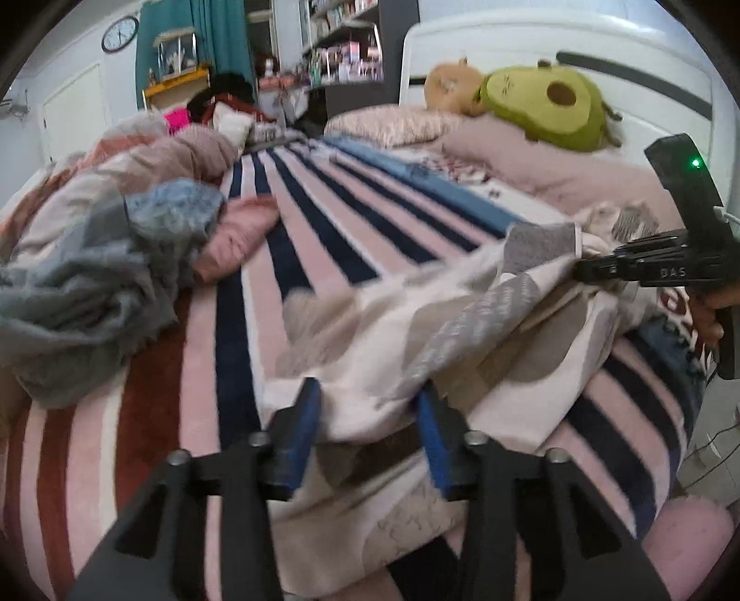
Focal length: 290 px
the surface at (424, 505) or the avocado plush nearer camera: surface at (424, 505)
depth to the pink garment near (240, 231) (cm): 33.4
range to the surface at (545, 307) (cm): 16.3
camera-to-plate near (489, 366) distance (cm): no plate in view
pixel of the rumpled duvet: (153, 147)
